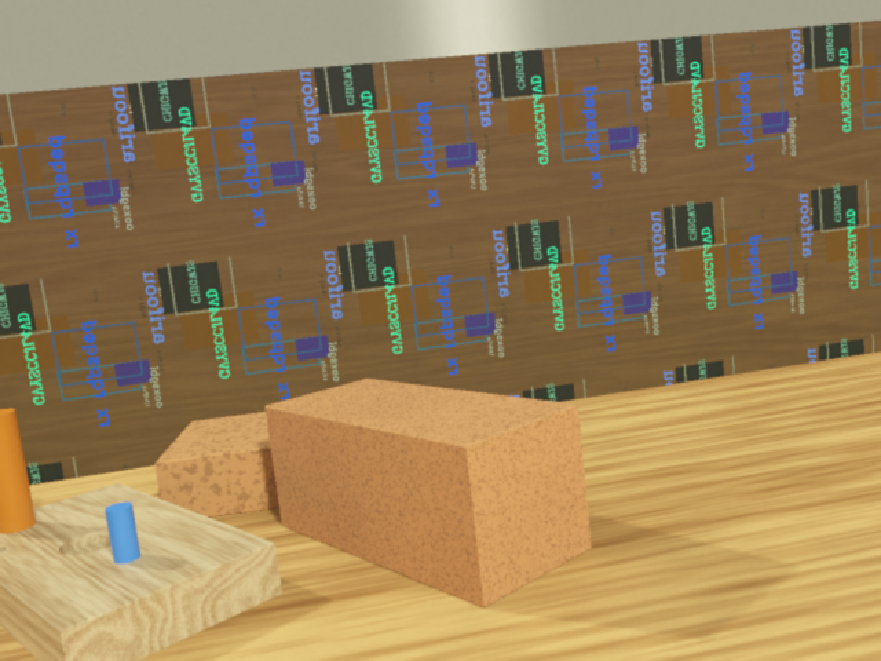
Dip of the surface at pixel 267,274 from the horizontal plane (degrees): 90
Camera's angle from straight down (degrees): 82
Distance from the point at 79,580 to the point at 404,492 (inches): 4.7
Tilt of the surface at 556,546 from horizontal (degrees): 90
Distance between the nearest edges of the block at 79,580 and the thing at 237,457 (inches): 0.4
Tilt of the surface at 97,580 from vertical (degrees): 90
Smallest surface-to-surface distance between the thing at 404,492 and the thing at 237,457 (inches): 0.7
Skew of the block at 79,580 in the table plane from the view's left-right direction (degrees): 46
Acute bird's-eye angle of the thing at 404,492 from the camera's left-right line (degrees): 48
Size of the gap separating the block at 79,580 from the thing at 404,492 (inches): 1.4
